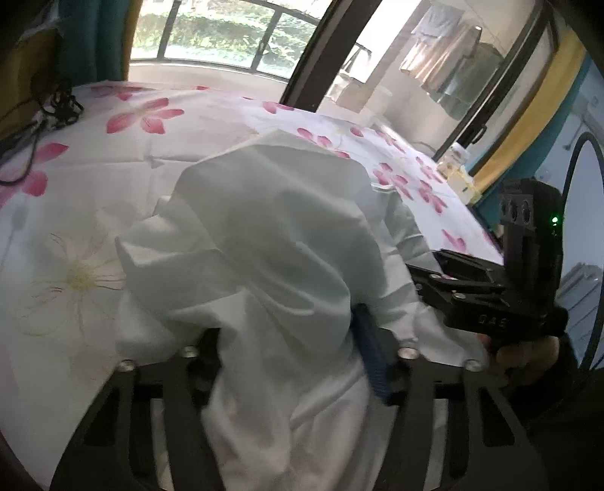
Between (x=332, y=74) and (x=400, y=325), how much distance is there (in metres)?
0.53

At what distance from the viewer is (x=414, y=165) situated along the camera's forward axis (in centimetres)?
48.6

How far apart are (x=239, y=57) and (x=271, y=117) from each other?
1.65 meters

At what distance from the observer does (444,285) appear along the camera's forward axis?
0.427ft

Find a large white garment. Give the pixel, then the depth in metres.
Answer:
(264, 234), 0.097 metres

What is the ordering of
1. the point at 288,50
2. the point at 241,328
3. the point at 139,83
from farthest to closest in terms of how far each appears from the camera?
the point at 288,50 → the point at 139,83 → the point at 241,328

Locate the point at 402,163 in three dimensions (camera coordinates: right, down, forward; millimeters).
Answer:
(226, -185, 449)

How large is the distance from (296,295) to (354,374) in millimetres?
53

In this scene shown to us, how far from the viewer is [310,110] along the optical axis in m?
0.48

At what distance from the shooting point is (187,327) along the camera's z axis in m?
0.10

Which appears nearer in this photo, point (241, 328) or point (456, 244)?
point (241, 328)

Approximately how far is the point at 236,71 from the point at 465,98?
1.76 m

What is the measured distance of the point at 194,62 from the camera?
1.16 metres

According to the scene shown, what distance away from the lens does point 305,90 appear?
1.426 feet

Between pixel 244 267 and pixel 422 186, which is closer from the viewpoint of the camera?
pixel 244 267

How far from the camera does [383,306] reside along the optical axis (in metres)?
0.12

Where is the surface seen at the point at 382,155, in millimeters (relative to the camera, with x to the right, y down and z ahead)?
(170, -187, 424)

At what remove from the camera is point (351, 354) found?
107mm

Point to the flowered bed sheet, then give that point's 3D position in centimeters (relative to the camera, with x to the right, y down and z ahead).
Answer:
[113,170], at (-15.2, -6.4, 13.9)
